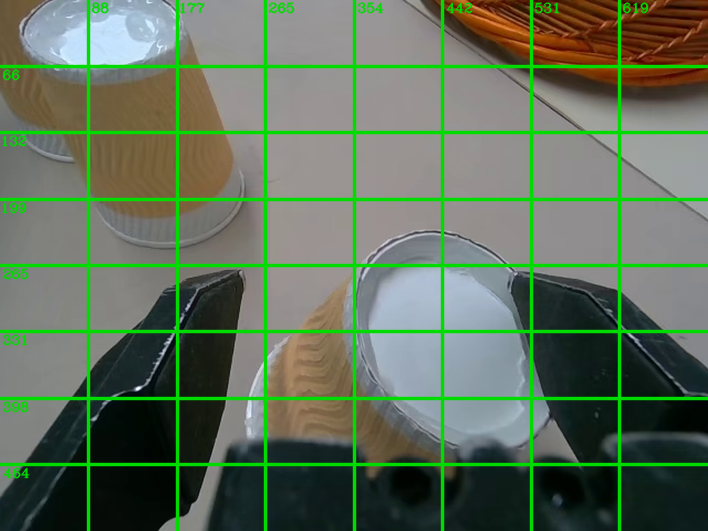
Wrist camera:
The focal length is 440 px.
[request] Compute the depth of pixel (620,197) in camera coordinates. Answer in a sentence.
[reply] The camera is 0.239 metres from pixel (620,197).
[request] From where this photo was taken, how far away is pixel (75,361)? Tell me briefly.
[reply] Maybe 0.166 metres.
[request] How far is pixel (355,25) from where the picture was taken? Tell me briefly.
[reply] Maybe 0.308 metres.
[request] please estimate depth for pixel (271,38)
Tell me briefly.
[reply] Looks like 0.292 metres.
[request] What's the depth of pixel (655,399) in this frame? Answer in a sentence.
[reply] It's about 0.061 metres away.
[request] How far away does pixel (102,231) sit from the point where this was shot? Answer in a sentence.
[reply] That's 0.199 metres.
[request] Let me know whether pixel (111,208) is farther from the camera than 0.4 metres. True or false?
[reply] false
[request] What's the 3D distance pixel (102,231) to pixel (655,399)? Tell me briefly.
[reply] Looks like 0.210 metres.
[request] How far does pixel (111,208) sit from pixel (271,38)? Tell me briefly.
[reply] 0.171 metres or so.
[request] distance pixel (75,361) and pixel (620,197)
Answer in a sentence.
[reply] I'd say 0.273 metres.
